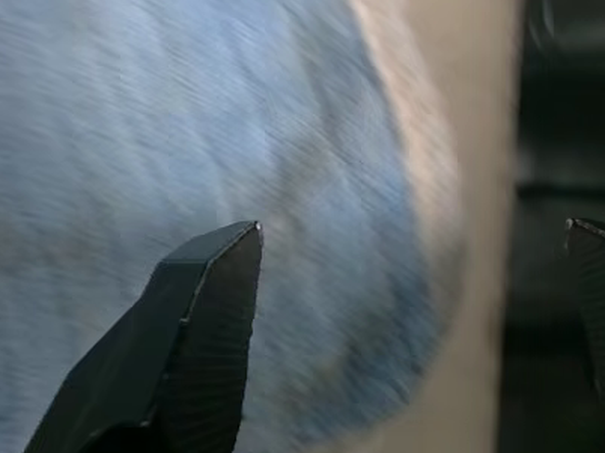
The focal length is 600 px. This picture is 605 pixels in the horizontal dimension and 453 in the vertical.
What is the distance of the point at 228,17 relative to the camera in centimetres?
12.1

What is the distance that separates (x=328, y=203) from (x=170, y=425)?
0.226 ft

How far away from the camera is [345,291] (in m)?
0.128

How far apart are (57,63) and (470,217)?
0.091 metres

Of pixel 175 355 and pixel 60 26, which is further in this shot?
pixel 60 26

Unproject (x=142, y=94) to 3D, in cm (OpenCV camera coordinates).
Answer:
(-3.2, -2.6, 12.0)

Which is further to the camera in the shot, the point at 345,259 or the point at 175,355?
the point at 345,259

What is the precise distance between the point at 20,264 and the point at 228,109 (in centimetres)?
5.0

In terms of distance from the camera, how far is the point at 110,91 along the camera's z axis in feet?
0.391

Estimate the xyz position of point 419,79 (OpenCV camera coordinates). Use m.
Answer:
(0.026, -0.033, 0.129)

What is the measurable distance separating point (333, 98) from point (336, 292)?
0.136 feet

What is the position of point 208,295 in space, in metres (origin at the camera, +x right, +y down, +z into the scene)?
(-0.012, 0.009, 0.078)

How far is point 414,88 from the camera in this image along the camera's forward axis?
12.9 cm

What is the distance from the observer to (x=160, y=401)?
0.064 m

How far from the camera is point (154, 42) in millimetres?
119

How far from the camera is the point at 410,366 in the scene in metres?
0.131

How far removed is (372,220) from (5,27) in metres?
0.082

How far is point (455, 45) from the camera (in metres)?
0.130

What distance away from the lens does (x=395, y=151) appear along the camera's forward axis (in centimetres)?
12.8

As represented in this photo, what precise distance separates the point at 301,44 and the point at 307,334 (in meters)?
0.061

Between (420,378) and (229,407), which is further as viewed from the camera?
(420,378)
